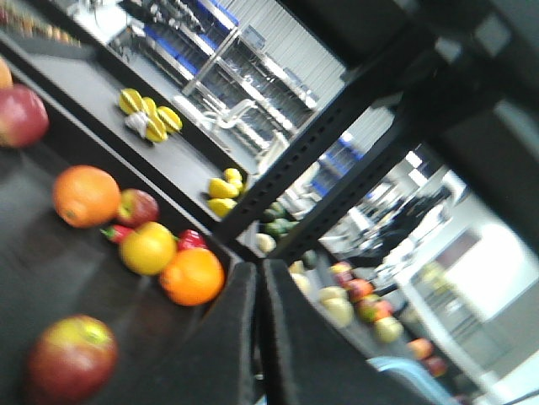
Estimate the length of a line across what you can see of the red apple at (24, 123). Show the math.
Physical size ~ 9.3 cm
Edge pixels: (24, 86), (24, 146)
Size in the image = 146 - 86 = 60 px
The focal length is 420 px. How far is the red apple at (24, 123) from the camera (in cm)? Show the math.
Depth = focal length * physical size / size in the image = 420 * 9.3 / 60 = 65.1 cm
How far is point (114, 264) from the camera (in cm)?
63.8
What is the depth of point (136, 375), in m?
0.50
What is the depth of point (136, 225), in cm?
71.0
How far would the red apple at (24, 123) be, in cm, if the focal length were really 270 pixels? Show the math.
Depth = focal length * physical size / size in the image = 270 * 9.3 / 60 = 41.9 cm
